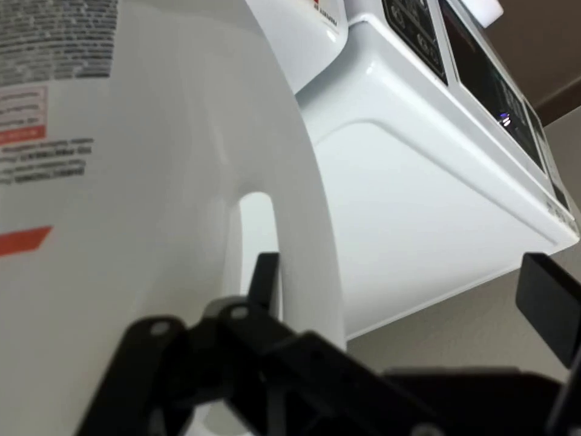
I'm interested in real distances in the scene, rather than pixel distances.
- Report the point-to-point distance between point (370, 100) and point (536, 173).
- 42.6 centimeters
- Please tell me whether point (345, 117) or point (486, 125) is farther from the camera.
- point (486, 125)
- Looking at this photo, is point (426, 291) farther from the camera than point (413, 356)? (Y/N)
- N
